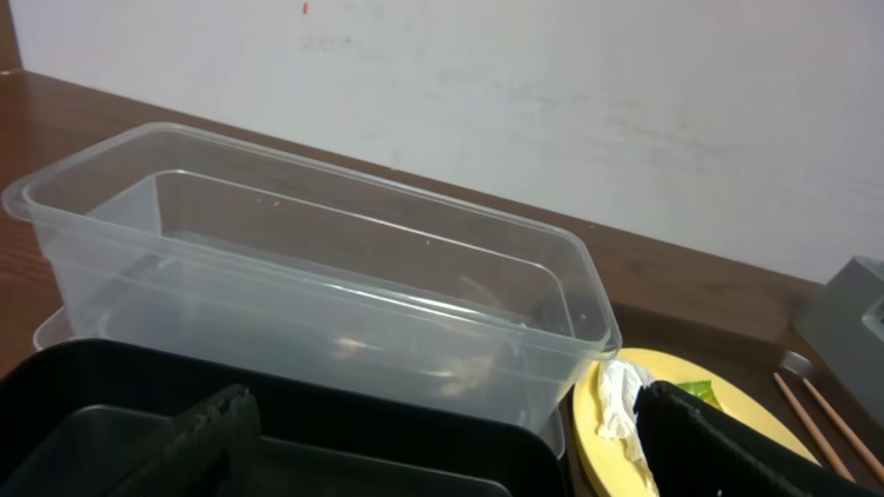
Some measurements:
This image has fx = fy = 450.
How far to go forward till I'm level with the round pale-yellow plate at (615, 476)? In centimeters, please. -> 12.0
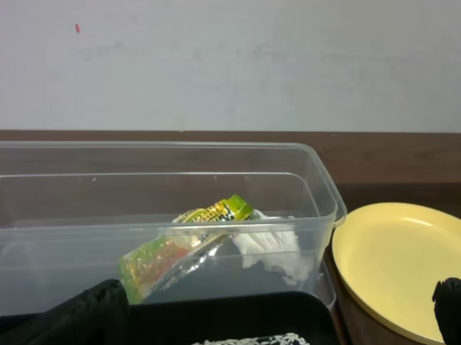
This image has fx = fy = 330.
How far to go forward till I'm level with the round pale-yellow plate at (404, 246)? In centimeters, please. -> 21.9
